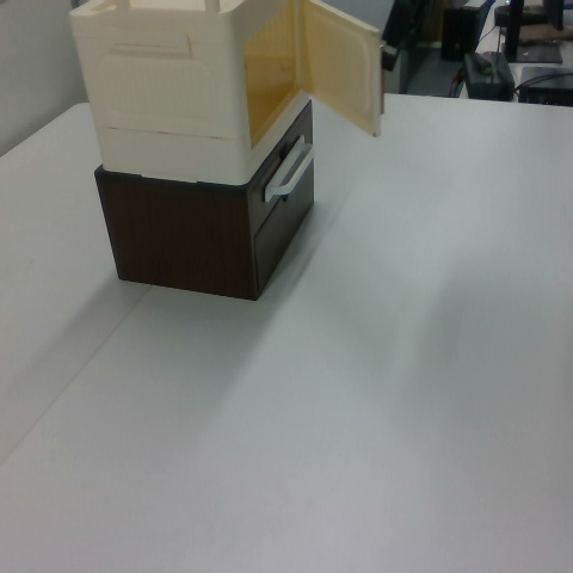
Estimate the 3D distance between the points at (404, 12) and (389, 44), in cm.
5.3
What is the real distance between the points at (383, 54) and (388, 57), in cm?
1.2
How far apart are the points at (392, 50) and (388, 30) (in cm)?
4.0
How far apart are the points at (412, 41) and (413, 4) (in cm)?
13.9
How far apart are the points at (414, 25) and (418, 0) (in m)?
0.03
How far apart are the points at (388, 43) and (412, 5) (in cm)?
6.3
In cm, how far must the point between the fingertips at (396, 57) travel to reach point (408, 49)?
4.3
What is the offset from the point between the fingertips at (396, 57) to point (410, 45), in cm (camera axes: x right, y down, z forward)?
2.4, -2.6, 2.6
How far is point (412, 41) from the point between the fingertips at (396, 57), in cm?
4.6
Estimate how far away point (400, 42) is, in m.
0.98
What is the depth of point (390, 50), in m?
1.01
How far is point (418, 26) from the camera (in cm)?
106.9
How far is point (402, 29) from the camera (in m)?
0.96
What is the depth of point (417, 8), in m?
0.98
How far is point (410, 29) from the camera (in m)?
0.99
